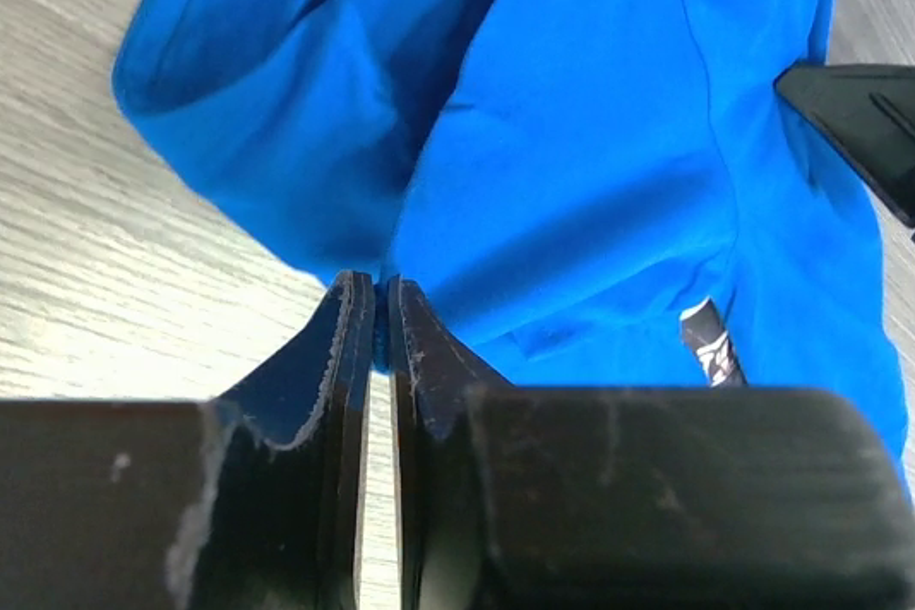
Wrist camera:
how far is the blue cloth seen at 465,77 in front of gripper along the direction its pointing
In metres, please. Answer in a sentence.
To be level with the blue cloth seen at 465,77, the gripper must still advance 0.073 m.

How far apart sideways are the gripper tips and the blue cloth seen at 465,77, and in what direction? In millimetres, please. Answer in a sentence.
Seen from the wrist camera, the blue cloth seen at 465,77 is offset from the fingertips by 25 mm right.

